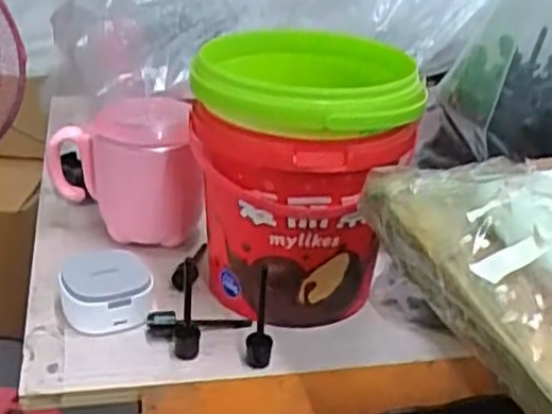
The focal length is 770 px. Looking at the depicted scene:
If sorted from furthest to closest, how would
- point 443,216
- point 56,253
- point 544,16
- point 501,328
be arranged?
point 56,253 > point 544,16 > point 443,216 > point 501,328

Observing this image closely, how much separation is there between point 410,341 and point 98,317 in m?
0.192

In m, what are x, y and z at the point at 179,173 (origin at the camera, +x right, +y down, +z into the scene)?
(-0.066, -0.023, 0.530)

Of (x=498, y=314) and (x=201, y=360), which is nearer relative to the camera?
(x=498, y=314)

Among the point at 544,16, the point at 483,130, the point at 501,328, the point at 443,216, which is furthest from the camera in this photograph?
the point at 544,16

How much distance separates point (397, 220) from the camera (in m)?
0.327

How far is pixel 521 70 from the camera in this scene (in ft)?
1.620

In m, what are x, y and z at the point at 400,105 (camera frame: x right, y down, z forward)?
(0.068, -0.055, 0.423)

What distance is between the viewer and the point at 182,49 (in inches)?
24.38

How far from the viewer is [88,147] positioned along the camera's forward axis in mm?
539

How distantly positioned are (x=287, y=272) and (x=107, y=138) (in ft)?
0.498

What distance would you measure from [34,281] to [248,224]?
0.158 metres

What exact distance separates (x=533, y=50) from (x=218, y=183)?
211mm

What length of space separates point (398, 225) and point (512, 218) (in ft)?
0.162

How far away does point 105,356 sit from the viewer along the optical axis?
46.3cm

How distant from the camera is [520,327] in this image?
0.252 meters

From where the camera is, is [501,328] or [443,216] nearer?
[501,328]

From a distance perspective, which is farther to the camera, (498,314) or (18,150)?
(18,150)

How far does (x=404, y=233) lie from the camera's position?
320 millimetres

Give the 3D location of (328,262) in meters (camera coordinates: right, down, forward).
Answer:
(0.031, 0.033, 0.456)

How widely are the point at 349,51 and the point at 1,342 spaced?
4.448 ft

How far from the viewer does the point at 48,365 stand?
429mm

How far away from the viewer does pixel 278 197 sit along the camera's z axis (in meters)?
0.429
